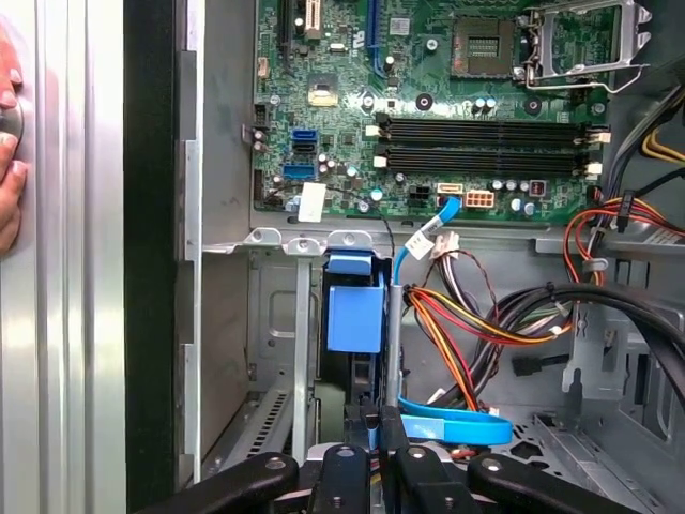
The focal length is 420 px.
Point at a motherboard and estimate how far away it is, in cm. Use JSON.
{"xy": [393, 102], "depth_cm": 29.5}
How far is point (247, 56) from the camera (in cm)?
28.6
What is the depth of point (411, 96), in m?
0.295
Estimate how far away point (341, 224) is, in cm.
30.9
